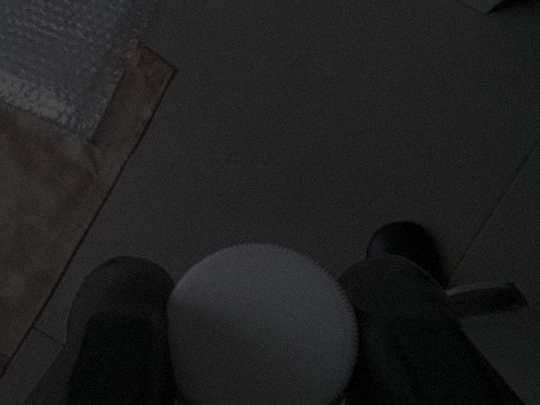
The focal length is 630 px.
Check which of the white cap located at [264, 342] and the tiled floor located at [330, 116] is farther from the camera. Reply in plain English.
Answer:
Probably the tiled floor.
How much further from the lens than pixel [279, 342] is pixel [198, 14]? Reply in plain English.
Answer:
Roughly 21.0 inches.
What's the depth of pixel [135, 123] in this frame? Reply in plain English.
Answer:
Somewhere near 24.4 inches.
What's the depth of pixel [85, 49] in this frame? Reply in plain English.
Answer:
I'd estimate 24.1 inches.
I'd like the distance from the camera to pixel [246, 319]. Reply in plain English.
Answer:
It's about 3.2 inches away.
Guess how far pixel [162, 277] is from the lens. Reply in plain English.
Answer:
3.5 inches from the camera.
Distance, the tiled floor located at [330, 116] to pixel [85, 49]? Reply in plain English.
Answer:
approx 9.9 inches
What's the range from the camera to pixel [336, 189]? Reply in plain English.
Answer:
24.6 inches or so.
